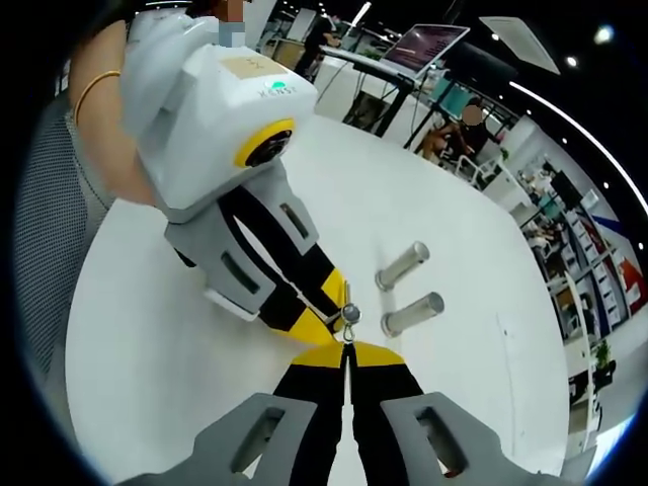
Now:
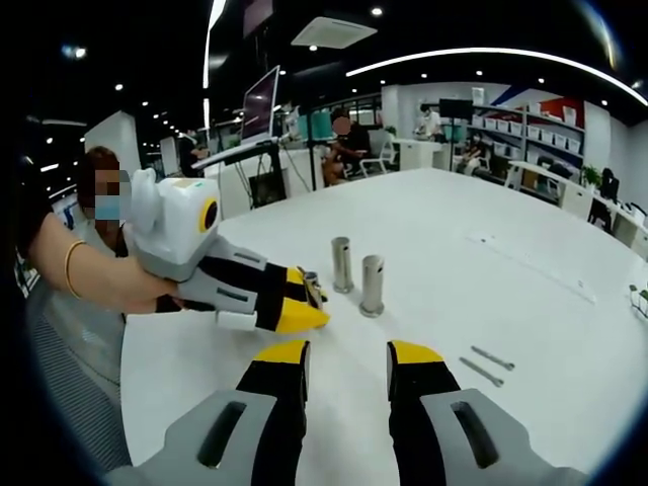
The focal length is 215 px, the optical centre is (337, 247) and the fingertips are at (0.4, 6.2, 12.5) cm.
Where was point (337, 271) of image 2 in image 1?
[393, 267]
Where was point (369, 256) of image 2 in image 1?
[434, 293]
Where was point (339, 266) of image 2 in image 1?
[399, 265]
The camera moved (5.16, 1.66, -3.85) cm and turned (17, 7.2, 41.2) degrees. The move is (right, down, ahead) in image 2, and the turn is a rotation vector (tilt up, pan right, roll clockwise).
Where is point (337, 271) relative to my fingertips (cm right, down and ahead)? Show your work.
Match in image 1: (393, 267)
Lens distortion: small
Without the rotation = (393, 267) rotated by (-17, -7.2, -41.2) degrees = (390, 293)
Disparity in x = 390 − 337 = 53 px
Pixels from centre = 390 − 337 = 53 px
Depth = (focal length × move right − pixels from centre × move ahead) / disparity = (215 × 5.16 − 53 × (-3.85)) / 53 = (1109.4 − (-204.05)) / 53 = 1313.45 / 53 = 24.8 cm
Right of the camera = (x − centre x) × depth / focal length = (337 − 337) × 24.8 / 215 = 0.0 cm
Down from the camera = (y − centre y) × depth / focal length = (271 − 247) × 24.8 / 215 = 2.8 cm
From the fingertips = (right, down, depth) − fingertips = (0.0, 2.8, 24.8) − (0.4, 6.2, 12.5) = (-0.4, -3.4, 12.3) cm
Between the fingers? no
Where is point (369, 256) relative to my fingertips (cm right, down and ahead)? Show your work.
Match in image 1: (434, 293)
Lens distortion: too large to triangulate
Depth ≈ 19.3 cm
Right of the camera = (x − centre x) × depth / focal length = (369 − 337) × 19.3 / 215 = 2.9 cm
Down from the camera = (y − centre y) × depth / focal length = (256 − 247) × 19.3 / 215 = 0.8 cm
From the fingertips = (right, down, depth) − fingertips = (2.9, 0.8, 19.3) − (0.4, 6.2, 12.5) = (2.5, -5.4, 6.8) cm
Between the fingers? no
